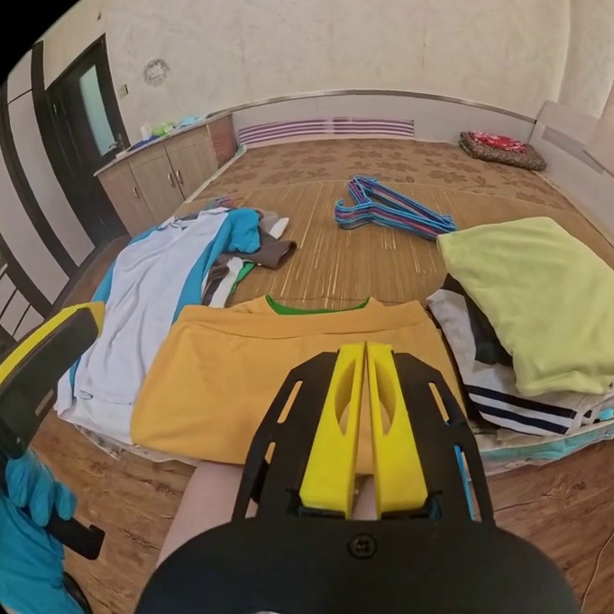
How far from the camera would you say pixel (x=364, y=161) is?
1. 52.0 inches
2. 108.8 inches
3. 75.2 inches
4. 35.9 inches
1
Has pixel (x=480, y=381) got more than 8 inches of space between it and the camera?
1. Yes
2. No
1
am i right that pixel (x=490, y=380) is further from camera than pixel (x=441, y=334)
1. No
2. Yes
1
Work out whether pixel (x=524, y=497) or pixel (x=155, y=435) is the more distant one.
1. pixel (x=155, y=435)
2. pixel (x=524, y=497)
2
